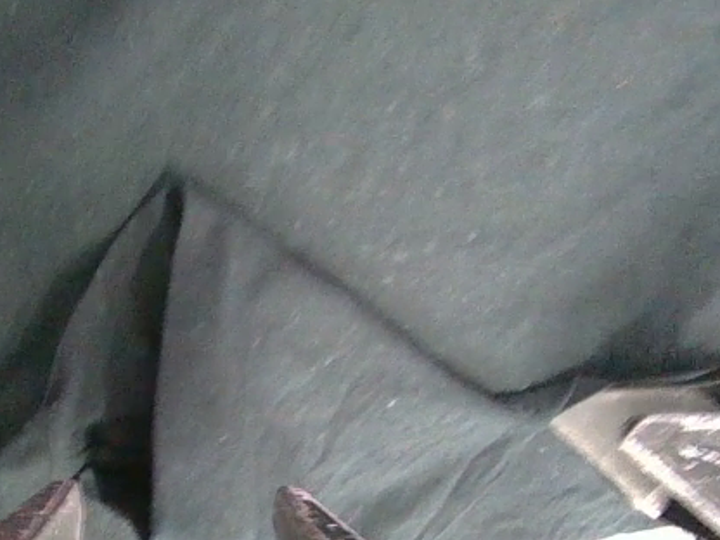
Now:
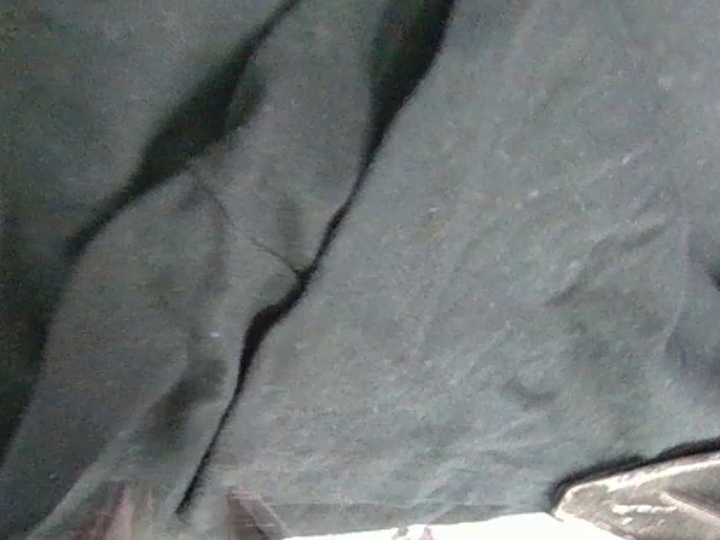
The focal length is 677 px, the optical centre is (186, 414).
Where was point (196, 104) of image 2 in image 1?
[5, 357]
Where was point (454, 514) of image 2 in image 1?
out of view
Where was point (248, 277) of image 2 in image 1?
[72, 458]
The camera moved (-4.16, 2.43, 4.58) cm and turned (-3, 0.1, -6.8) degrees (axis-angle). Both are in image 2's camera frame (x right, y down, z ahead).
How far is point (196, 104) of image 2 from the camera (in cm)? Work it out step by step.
In image 1: (5, 357)
Lens distortion: small
With the camera's turn undone = (5, 357) rotated by (3, -0.1, 6.8) degrees = (13, 300)
Parallax in y = 300 - 104 = 196 px
Pixels from centre = 300 - 414 = -114 px
Depth = (focal length · move down - pixels from centre · move ahead) / parallax = (677 · 2.43 - (-114) · 4.58) / 196 = (1645.11 - (-522.12)) / 196 = 2167.23 / 196 = 11.1 cm
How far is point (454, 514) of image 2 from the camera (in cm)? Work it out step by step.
In image 1: out of view, so can't triangulate
Depth by eye ≈ 24.2 cm
